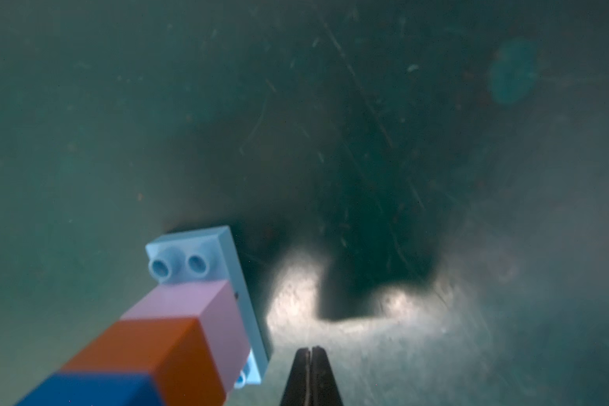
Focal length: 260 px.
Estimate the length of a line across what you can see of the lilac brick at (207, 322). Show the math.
Actual size: about 4.1 cm
Edge pixels: (156, 287), (249, 352)
Apparent size = sqrt((249 - 156)^2 + (352 - 287)^2) = 113 px
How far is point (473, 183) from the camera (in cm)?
7.9
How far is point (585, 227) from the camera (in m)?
0.076
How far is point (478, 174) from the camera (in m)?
0.078
